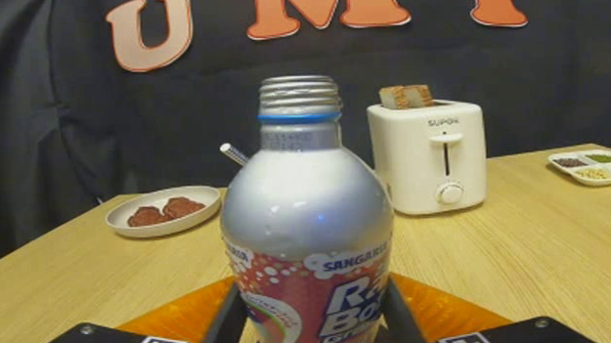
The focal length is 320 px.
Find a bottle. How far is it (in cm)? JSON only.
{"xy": [306, 233], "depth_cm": 9.6}
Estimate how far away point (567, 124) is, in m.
0.642
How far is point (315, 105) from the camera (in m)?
0.103
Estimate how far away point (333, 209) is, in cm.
9.8
